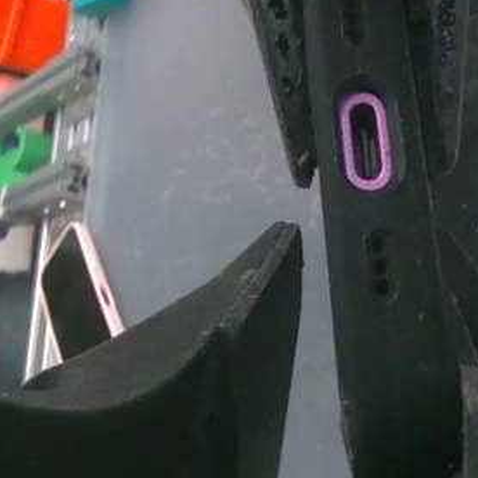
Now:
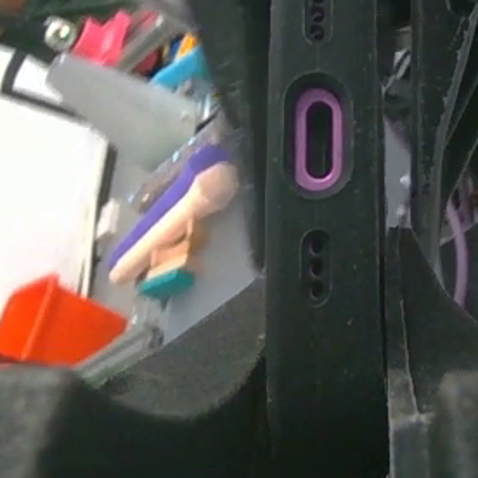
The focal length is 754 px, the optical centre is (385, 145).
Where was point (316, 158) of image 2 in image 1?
moved
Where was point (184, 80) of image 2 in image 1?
out of view
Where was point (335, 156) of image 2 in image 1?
moved
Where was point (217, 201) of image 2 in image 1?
out of view
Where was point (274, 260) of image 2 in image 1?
on the gripper
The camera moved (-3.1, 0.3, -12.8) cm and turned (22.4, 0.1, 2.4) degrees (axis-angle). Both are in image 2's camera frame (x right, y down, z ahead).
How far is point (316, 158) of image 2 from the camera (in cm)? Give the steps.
Match in image 1: it moved, so can't triangulate
Estimated depth ≈ 8.0 cm
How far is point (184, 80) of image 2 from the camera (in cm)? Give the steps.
Match in image 1: out of view, so can't triangulate
Estimated depth ≈ 114.2 cm
